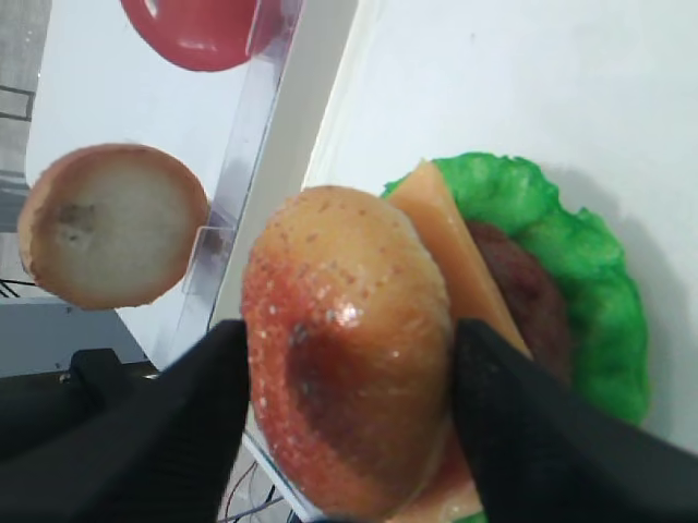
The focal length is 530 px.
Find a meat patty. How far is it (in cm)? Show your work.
Location: (531, 294)
Edge pixels: (499, 230), (571, 373)
Apparent size = √((571 - 499)² + (373 - 230)²) = 160 px
Actual size ≈ 4.3 cm
Distance from the camera = focal length × actual size / apparent size = 530 × 4.3 / 160 = 14.2 cm
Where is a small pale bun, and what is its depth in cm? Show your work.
Location: (112, 217)
Edge pixels: (76, 305), (142, 146)
Apparent size = √((142 - 76)² + (305 - 146)²) = 172 px
Actual size ≈ 9.3 cm
Distance from the camera = focal length × actual size / apparent size = 530 × 9.3 / 172 = 28.7 cm
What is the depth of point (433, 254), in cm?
15.0
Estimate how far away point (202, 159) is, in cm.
35.7
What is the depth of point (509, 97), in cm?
19.6
